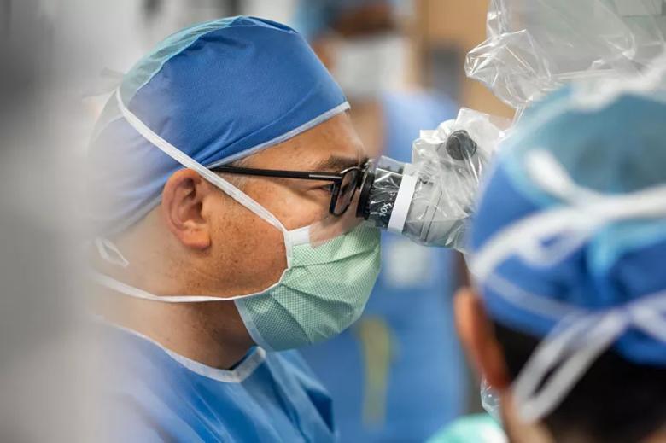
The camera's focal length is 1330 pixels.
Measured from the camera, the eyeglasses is 1087 mm away.
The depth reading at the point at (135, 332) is 1061 mm.
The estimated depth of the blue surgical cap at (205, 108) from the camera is 1053 mm.
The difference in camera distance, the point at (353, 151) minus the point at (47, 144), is 433 mm.
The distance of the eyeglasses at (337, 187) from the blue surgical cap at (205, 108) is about 126 mm.
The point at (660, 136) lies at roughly 749 mm from the camera.
